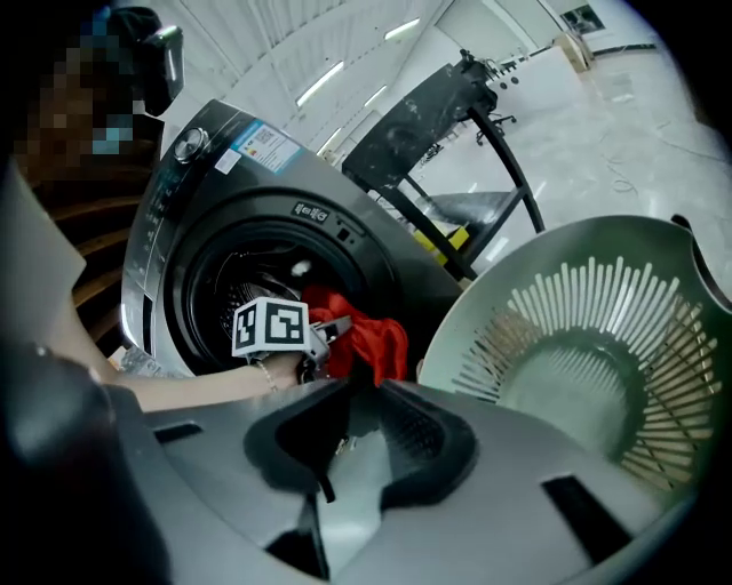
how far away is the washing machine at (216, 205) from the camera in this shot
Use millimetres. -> Roughly 203 millimetres.
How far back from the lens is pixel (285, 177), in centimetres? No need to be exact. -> Roughly 22 centimetres.
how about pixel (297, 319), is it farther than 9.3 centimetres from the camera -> Yes.
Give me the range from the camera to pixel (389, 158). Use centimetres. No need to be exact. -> Roughly 37 centimetres.
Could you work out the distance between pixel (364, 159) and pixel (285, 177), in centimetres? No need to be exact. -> Roughly 24 centimetres.
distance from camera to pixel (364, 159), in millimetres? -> Roughly 366 millimetres.
